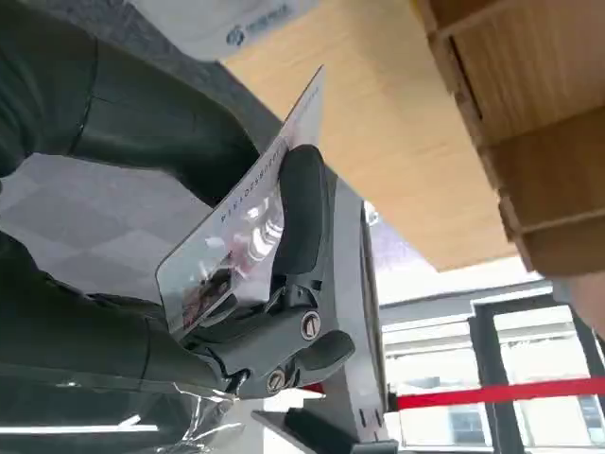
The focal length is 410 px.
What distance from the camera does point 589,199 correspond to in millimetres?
184

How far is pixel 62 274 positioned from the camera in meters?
2.68

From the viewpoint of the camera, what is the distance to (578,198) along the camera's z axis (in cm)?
18.7

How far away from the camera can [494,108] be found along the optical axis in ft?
0.68

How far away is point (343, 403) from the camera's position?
111.5 cm

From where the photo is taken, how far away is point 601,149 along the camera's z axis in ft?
0.62

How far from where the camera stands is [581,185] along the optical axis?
0.19 metres

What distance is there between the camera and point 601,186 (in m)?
0.18
